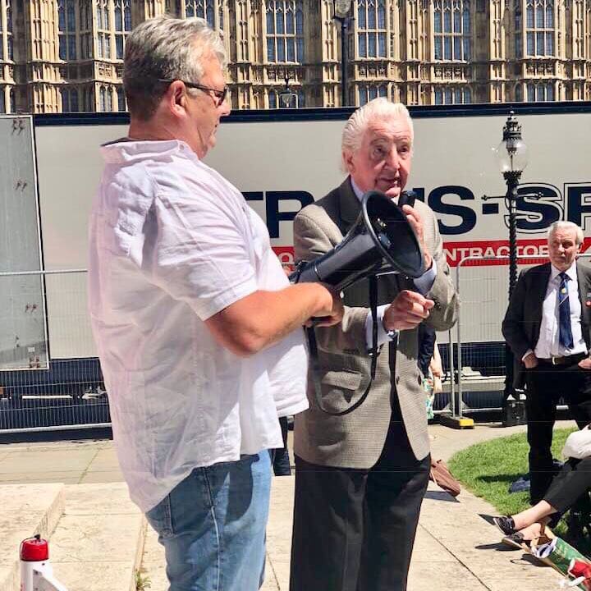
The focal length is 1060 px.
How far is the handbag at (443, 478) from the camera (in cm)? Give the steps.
Endpoints: (432, 460), (457, 496)
Real size ~ 21.2 cm
Size in pixels = sqrt((457 - 432)**2 + (496 - 460)**2) = 44 px
Distance from the camera = focal length * real size / size in pixels = 1060 * 21.2 / 44 = 510.7 cm
